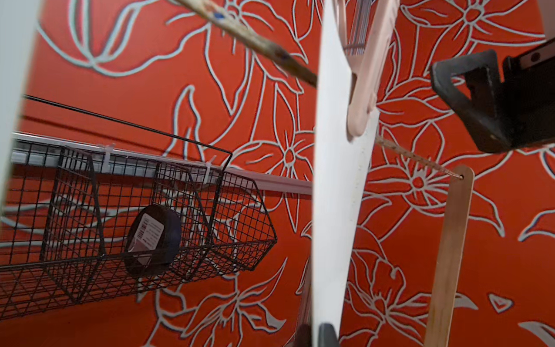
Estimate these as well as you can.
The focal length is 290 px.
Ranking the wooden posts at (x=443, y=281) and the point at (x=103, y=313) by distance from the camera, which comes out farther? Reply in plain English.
From the camera's viewpoint, the farther of the wooden posts at (x=443, y=281) and the point at (x=103, y=313) is the point at (x=103, y=313).
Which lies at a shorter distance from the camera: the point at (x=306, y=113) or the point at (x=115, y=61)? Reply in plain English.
Between the point at (x=306, y=113) and the point at (x=115, y=61), the lens is nearest to the point at (x=115, y=61).
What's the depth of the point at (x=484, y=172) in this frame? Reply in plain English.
Measured from the camera, the point at (x=484, y=172) is 57.8 cm away.
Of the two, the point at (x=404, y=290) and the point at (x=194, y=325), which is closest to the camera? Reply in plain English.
In the comparison between the point at (x=404, y=290) and the point at (x=194, y=325), the closer to the camera is the point at (x=194, y=325).
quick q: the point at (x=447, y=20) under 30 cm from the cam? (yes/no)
no
